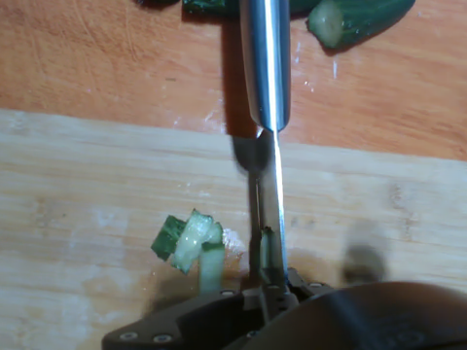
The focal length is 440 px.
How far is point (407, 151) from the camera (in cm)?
29.7
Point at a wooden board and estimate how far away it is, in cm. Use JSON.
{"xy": [79, 183], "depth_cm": 28.3}
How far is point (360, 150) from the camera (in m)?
0.298
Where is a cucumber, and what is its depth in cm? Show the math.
Location: (345, 20)
Edges: (308, 24), (394, 24)
Apparent size = 394 - 308 = 86 px
Real size ≈ 5.7 cm
Distance = focal length · real size / apparent size = 440 · 5.7 / 86 = 29.2 cm
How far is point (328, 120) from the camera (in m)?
0.301
